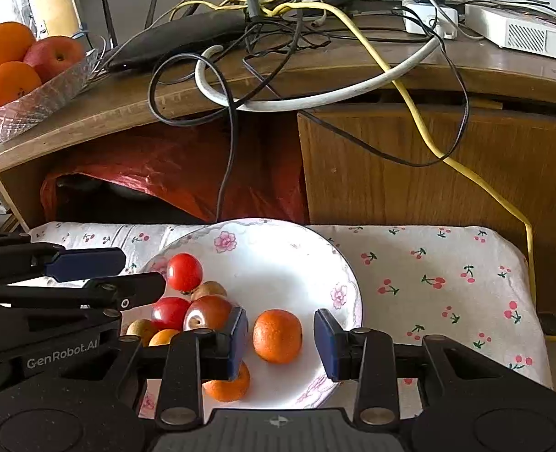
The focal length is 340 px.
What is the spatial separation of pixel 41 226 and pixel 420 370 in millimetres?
449

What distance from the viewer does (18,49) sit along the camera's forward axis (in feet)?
0.868

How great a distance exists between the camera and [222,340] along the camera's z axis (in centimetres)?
9.6

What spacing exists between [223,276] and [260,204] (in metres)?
0.129

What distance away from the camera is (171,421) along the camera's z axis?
5.4cm

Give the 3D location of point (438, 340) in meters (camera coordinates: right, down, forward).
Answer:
(0.044, 0.031, 0.083)

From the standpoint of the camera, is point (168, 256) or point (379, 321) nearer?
point (379, 321)

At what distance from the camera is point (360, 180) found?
25.0 centimetres

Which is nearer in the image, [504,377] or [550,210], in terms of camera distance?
[504,377]

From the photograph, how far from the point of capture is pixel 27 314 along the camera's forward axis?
0.320 feet

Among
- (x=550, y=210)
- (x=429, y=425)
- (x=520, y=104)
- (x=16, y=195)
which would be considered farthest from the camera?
(x=16, y=195)

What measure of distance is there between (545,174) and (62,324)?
30.6 centimetres

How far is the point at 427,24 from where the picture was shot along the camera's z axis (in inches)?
9.97

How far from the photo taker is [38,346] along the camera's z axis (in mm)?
87

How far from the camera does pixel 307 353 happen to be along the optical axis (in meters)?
0.195

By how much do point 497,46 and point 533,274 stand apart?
21.1cm

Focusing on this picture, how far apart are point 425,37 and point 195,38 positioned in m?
0.218

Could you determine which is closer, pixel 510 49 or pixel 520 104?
pixel 520 104

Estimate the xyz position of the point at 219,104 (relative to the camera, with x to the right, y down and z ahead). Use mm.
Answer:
(-40, -82, 218)

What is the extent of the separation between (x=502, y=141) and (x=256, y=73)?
6.92 inches

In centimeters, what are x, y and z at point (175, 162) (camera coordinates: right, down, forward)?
(-10.5, -6.5, 33.4)

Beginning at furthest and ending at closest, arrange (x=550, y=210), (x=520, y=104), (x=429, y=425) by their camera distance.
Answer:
(x=550, y=210), (x=520, y=104), (x=429, y=425)

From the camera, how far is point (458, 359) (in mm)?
73
